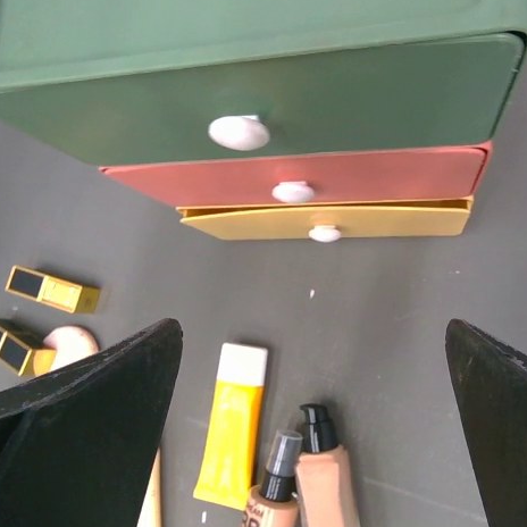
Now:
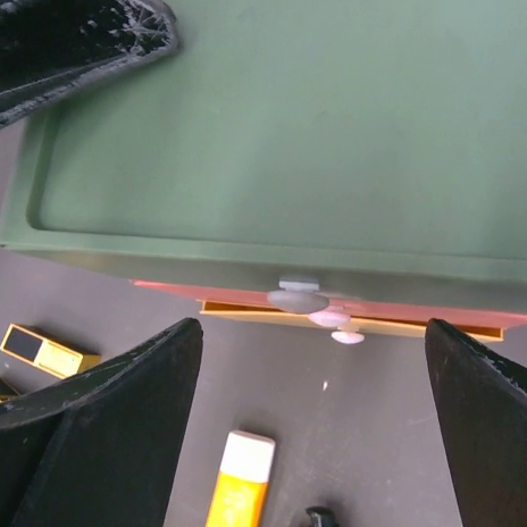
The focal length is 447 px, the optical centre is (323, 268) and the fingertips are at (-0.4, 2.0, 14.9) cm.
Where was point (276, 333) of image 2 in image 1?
[261, 249]
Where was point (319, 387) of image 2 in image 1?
[306, 296]
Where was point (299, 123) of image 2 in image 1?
out of view
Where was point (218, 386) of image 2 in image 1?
[209, 304]
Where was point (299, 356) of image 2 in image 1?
[284, 268]
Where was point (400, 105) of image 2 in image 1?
out of view
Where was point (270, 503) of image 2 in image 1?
[268, 408]
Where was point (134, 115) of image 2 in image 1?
out of view
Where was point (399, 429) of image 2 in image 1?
[386, 327]
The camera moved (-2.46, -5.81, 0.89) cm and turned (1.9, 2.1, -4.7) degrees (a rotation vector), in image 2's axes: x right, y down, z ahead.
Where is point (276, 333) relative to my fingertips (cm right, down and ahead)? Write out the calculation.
Same point in image 1: (261, 249)
Lens distortion: small
Corrected for the turn = (261, 249) rotated by (-1.9, -2.1, 4.7) degrees = (245, 258)
Shift in y = 258 − 333 = -75 px
Pixels from centre = 258 − 268 = -10 px
Depth = (focal length × move down − pixels from centre × move ahead) / shift = (447 × (-5.81) − (-10) × 0.89) / (-75) = (-2597.07 − (-8.9)) / (-75) = -2588.17 / (-75) = 34.5 cm
Right of the camera = (x − centre x) × depth / focal length = (276 − 323) × 34.5 / 447 = -3.6 cm
Down from the camera = (y − centre y) × depth / focal length = (333 − 268) × 34.5 / 447 = 5.0 cm
From the fingertips = (right, down, depth) − fingertips = (-3.6, 5.0, 34.5) − (-0.4, 2.0, 14.9) = (-3.2, 3.0, 19.6) cm
If I closed now, would that point be between the fingertips? no
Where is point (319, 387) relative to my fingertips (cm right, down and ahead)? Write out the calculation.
Same point in image 1: (306, 296)
Lens distortion: small
Corrected for the turn = (306, 296) rotated by (-1.9, -2.1, 4.7) degrees = (287, 309)
Shift in y = 309 − 387 = -78 px
Pixels from centre = 309 − 268 = 41 px
Depth = (focal length × move down − pixels from centre × move ahead) / shift = (447 × (-5.81) − 41 × 0.89) / (-78) = (-2597.07 − 36.49) / (-78) = -2633.56 / (-78) = 33.8 cm
Right of the camera = (x − centre x) × depth / focal length = (319 − 323) × 33.8 / 447 = -0.3 cm
Down from the camera = (y − centre y) × depth / focal length = (387 − 268) × 33.8 / 447 = 9.0 cm
From the fingertips = (right, down, depth) − fingertips = (-0.3, 9.0, 33.8) − (-0.4, 2.0, 14.9) = (0.1, 7.0, 18.9) cm
If I closed now, would that point be between the fingertips? no
